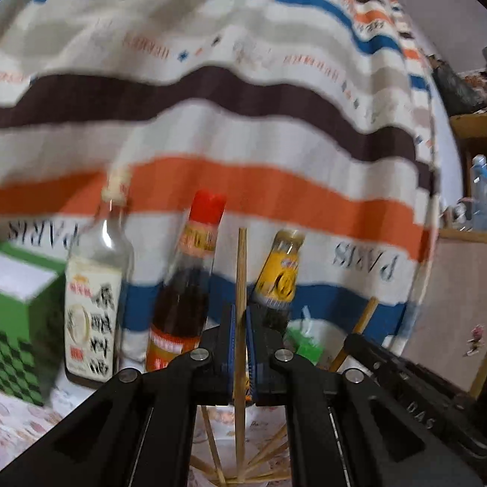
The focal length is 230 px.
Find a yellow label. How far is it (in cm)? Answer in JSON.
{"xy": [275, 286], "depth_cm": 25.7}
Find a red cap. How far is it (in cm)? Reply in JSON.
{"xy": [208, 205], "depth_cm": 23.3}
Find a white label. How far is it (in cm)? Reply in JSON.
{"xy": [93, 284], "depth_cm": 18.8}
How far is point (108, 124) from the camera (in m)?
0.218
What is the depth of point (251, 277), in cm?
27.3
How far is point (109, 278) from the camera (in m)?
0.194
